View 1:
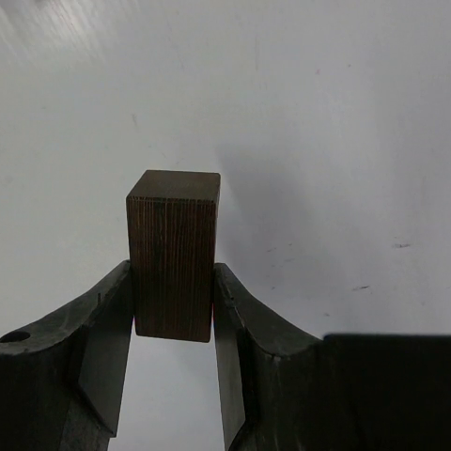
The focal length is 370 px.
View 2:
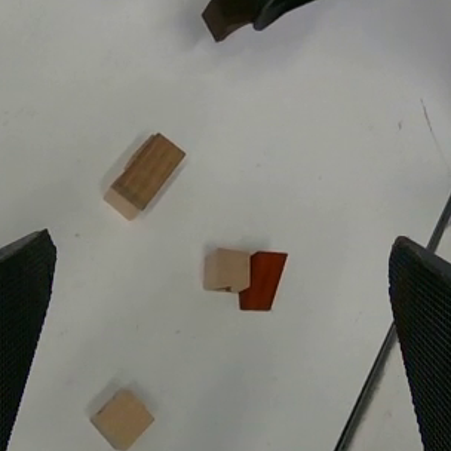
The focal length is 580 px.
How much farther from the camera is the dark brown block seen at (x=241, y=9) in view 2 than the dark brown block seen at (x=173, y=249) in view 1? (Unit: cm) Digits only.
37.8
